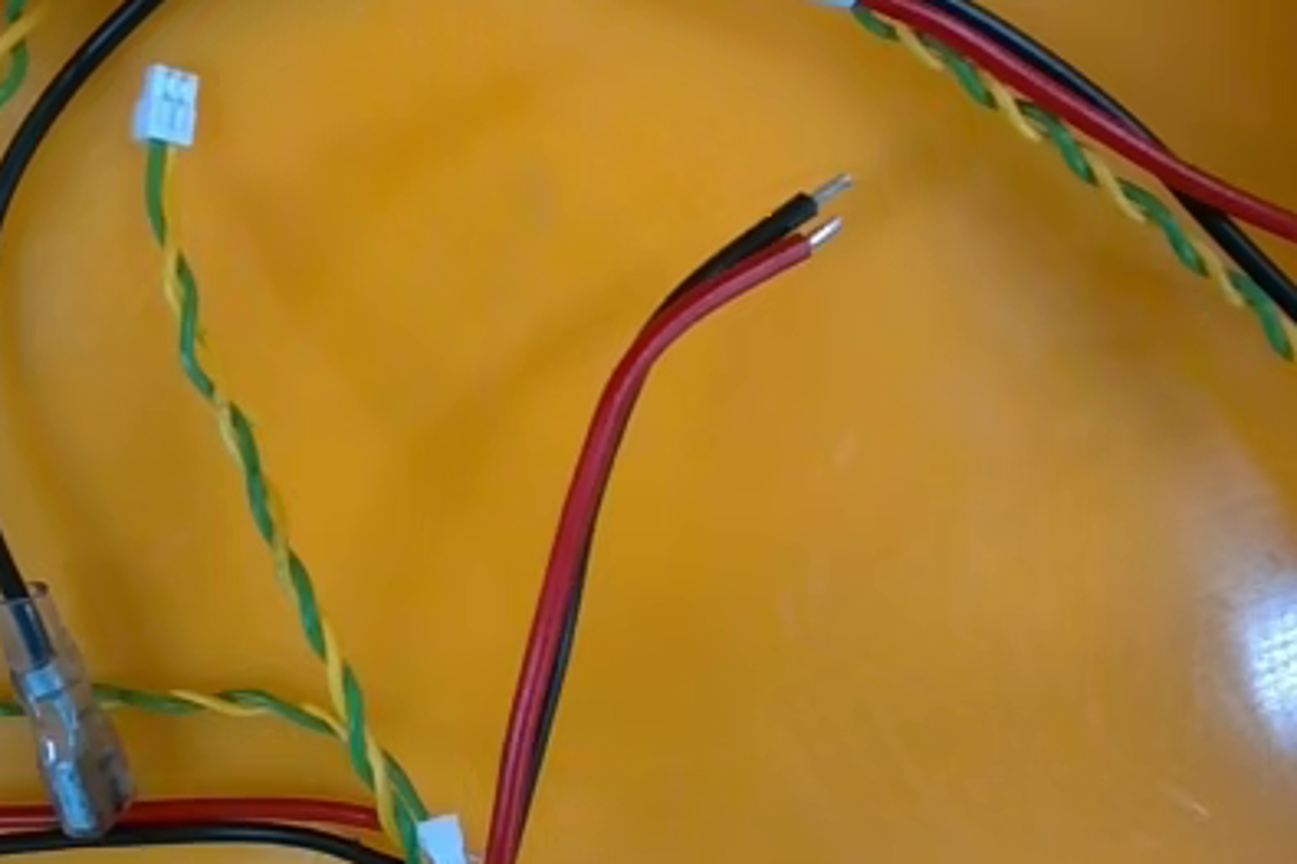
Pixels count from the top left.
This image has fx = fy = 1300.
> I'm curious how long the pale connector at (x=83, y=767) is. I need it in inches. Leave out the unit.
0.9
> how far away is the pale connector at (x=83, y=767) from the camera in this shot
I need it in inches. Leave out the unit.
4.3
